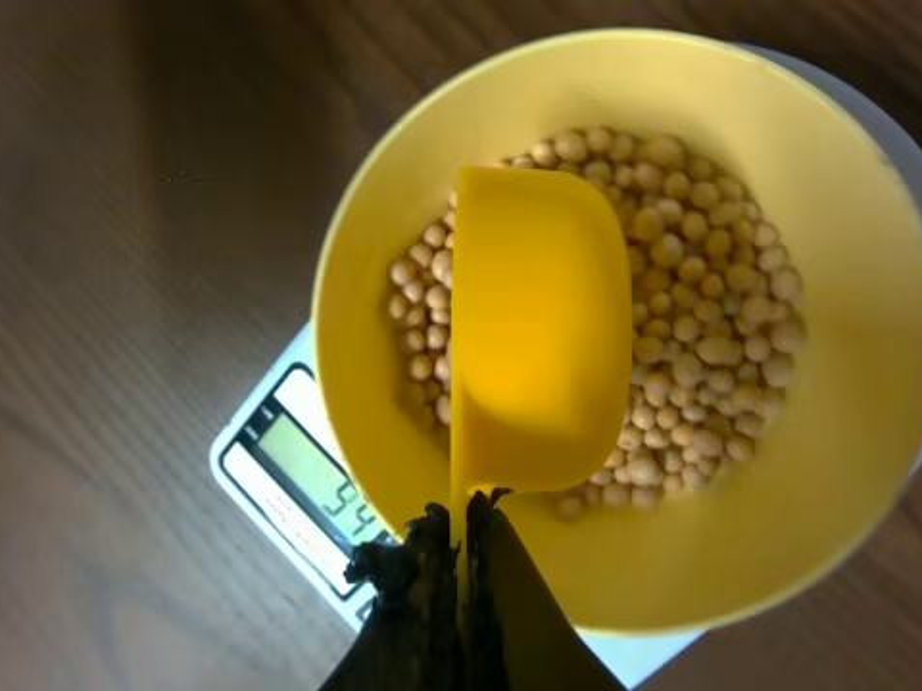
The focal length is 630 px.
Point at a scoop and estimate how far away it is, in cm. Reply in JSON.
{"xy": [538, 262], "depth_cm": 9.9}
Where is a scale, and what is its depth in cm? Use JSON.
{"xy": [275, 457], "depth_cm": 21.4}
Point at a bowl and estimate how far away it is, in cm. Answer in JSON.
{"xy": [680, 567], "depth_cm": 13.7}
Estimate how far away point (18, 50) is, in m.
0.246
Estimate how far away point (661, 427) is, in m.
0.157
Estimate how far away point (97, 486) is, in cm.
25.5
